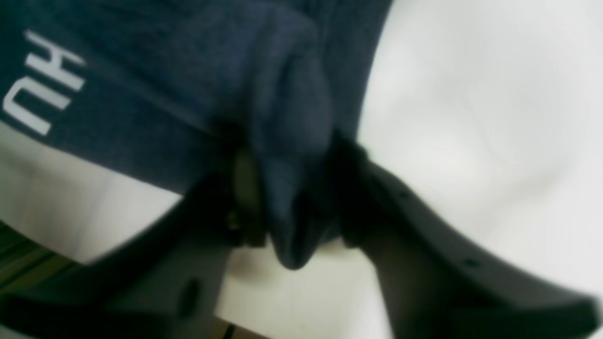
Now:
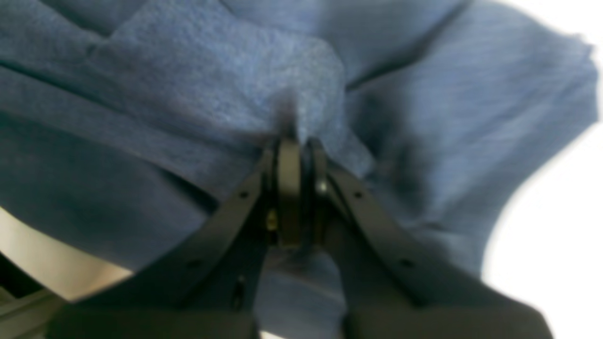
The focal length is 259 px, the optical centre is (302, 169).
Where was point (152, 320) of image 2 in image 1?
on the gripper
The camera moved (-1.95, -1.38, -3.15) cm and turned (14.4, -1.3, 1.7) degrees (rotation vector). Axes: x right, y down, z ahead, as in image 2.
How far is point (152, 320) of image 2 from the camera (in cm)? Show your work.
In image 1: it moves with the camera, so can't triangulate
Depth by eye ≈ 4.0 cm
